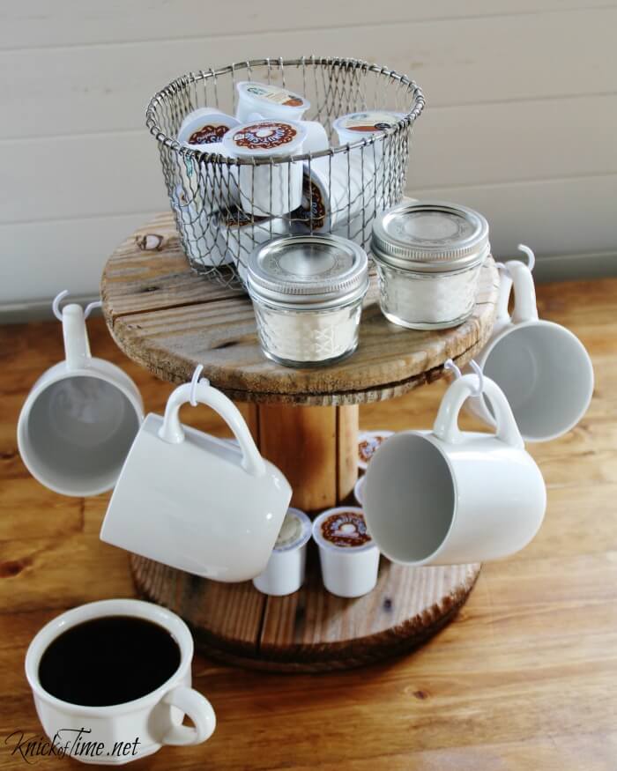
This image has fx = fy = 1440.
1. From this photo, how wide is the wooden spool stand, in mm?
285 mm
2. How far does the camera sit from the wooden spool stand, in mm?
1026 mm
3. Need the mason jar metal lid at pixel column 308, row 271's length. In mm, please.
70 mm
